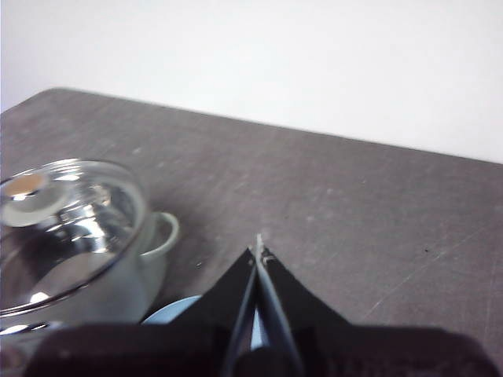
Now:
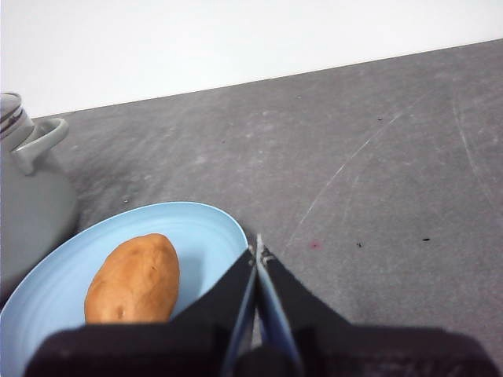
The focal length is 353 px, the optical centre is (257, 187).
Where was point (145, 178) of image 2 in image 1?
[216, 239]
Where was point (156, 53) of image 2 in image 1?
[247, 84]
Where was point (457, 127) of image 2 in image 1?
[487, 294]
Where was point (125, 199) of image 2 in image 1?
[198, 262]
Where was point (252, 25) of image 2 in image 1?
[343, 89]
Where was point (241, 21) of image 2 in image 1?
[334, 83]
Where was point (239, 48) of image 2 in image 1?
[324, 103]
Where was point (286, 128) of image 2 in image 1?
[343, 223]
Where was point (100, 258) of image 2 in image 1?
hidden
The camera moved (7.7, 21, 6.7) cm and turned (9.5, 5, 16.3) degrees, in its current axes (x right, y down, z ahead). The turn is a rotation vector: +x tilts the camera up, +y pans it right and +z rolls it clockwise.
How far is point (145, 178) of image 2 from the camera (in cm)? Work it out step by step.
Same point in image 1: (216, 239)
Lens distortion: small
Without the rotation = (216, 239) rotated by (-9.5, -5, -16.3) degrees = (208, 316)
Parallax in y = 316 - 178 = 138 px
Pixels from centre = 316 - 187 = 129 px
Depth = (focal length * move down - pixels from centre * move ahead) / parallax = (353 * 21 - 129 * 6.7) / 138 = (7413 - 864.3) / 138 = 6548.7 / 138 = 47.5 cm
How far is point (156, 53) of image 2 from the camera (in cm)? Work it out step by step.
Same point in image 1: (247, 84)
Lens distortion: small
Without the rotation = (247, 84) rotated by (-9.5, -5, -16.3) degrees = (197, 155)
Parallax in y = 155 - 53 = 102 px
Pixels from centre = 155 - 187 = -32 px
Depth = (focal length * move down - pixels from centre * move ahead) / parallax = (353 * 21 - (-32) * 6.7) / 102 = (7413 - (-214.4)) / 102 = 7627.4 / 102 = 74.8 cm
